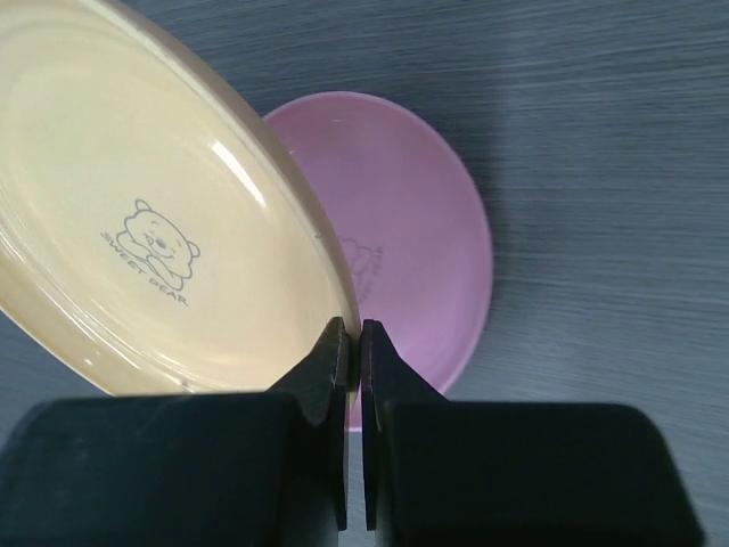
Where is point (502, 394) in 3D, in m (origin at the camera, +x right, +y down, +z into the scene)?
(0.080, 0.071, 0.260)

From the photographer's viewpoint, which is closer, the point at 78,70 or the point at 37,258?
the point at 78,70

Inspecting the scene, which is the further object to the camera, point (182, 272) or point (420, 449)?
point (182, 272)

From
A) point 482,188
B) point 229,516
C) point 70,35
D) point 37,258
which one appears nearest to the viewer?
point 229,516

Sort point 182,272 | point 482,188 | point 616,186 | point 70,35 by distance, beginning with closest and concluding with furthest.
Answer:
point 70,35 → point 182,272 → point 616,186 → point 482,188

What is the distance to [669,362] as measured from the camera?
0.222 metres

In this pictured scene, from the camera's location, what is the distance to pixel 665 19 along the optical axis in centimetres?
20.7

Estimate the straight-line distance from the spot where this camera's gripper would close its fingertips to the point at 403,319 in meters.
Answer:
0.122

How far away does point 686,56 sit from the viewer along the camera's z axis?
20.5 centimetres

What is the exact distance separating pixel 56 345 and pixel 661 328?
297mm

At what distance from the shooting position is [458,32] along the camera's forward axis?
9.77 inches

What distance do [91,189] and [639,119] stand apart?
0.246 meters

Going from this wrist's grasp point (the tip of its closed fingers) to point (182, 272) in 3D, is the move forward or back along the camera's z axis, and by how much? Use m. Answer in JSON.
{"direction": "forward", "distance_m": 0.025}

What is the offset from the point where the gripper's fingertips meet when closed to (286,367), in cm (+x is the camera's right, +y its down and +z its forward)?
(-2.9, 2.0, 2.8)

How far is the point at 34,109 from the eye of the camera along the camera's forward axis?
15.2cm

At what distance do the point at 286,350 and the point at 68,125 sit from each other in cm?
11.0

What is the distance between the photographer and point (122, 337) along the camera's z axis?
0.690 feet

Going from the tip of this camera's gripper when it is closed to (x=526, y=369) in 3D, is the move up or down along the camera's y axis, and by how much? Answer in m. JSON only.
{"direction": "down", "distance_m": 0.037}

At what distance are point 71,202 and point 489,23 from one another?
223mm

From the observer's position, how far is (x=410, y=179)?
0.253 metres

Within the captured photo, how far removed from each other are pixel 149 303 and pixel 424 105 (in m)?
0.183

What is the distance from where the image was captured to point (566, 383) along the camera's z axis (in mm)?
244

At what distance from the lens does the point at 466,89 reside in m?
0.250

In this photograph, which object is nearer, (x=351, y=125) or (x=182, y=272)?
(x=182, y=272)

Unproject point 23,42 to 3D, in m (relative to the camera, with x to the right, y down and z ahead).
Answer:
(-0.103, -0.069, 0.133)

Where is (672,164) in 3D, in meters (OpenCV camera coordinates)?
(0.147, -0.052, 0.212)

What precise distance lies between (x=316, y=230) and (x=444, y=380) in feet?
0.483
